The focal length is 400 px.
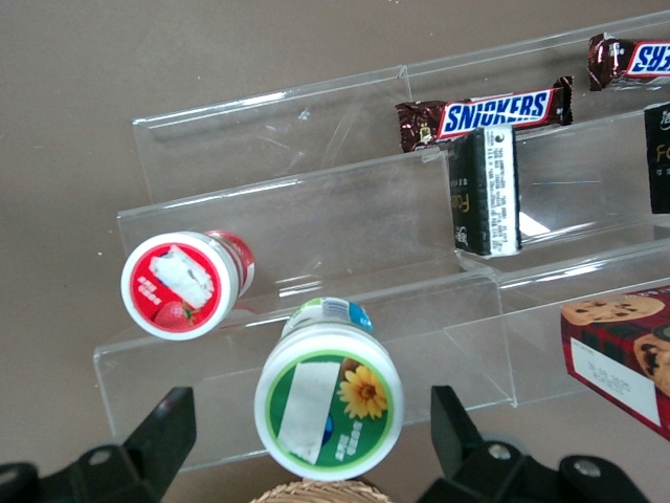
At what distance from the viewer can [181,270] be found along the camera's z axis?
19.9cm

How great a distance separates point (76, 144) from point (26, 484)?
350mm

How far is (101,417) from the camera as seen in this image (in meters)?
0.379

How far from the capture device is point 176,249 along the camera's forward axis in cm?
19.8

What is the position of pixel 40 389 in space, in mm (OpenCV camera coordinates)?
(-281, 129, 375)

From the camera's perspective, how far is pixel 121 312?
37.2cm

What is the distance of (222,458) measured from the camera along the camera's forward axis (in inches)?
9.18

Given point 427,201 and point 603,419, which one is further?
point 603,419

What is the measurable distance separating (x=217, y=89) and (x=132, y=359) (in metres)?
0.246

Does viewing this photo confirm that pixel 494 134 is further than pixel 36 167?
No

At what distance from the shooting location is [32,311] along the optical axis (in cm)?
36.9

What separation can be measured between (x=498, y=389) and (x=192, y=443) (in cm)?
17.5

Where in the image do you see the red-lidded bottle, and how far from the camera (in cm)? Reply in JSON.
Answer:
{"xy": [183, 281], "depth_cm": 19.9}

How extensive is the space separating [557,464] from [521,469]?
0.388 meters

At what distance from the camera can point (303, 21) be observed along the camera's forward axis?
0.357 metres

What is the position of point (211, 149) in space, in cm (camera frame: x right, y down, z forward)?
(-11.5, -9.3, 36.3)

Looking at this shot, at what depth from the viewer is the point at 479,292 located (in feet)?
0.759

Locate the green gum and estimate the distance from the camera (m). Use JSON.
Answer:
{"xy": [330, 400], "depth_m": 0.142}

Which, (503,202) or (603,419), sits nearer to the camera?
(503,202)
